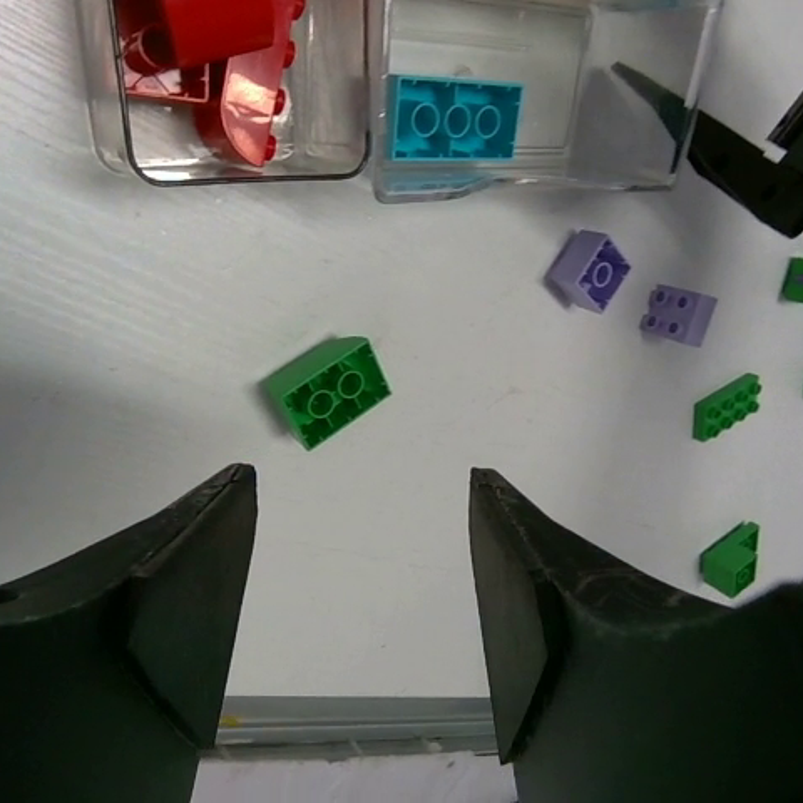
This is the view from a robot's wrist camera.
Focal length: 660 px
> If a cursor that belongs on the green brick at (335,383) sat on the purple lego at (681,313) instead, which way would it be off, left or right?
right
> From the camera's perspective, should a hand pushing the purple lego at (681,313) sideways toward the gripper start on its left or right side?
right
